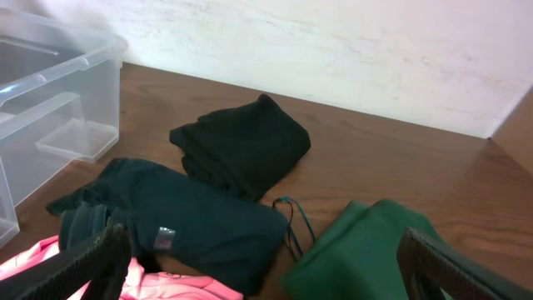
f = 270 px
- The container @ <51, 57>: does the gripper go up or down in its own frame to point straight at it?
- Up.
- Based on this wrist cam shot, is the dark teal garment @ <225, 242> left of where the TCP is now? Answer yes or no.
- Yes.
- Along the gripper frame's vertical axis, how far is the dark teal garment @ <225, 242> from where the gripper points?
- 9.8 centimeters down.
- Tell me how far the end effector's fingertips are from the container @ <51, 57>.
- 38.6 centimeters.
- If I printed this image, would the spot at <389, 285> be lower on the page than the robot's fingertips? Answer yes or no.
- Yes.
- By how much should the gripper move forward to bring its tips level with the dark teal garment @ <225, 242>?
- 10.6 centimeters.
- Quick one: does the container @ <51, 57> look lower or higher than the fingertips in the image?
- Higher.
